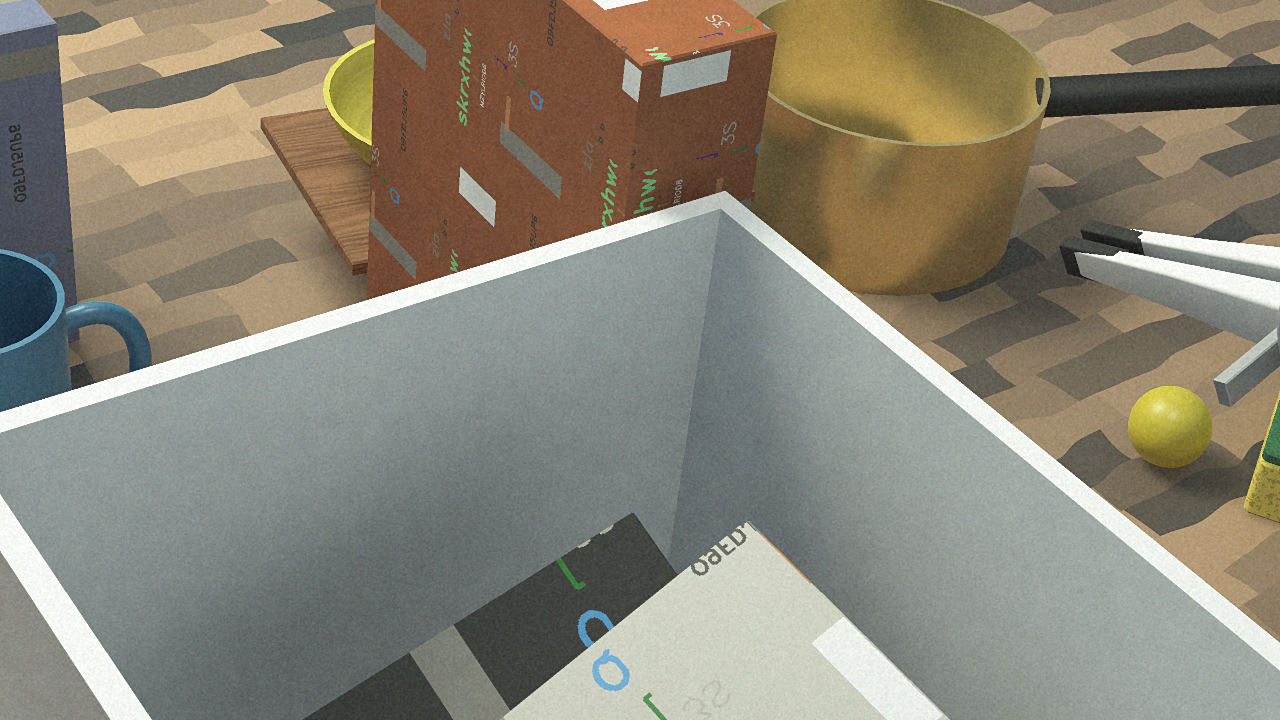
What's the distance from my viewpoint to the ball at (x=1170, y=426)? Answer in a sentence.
I'd estimate 100.5 cm.
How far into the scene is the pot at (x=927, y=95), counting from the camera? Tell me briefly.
122.6 cm from the camera.
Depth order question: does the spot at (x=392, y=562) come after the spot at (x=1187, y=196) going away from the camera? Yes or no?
no
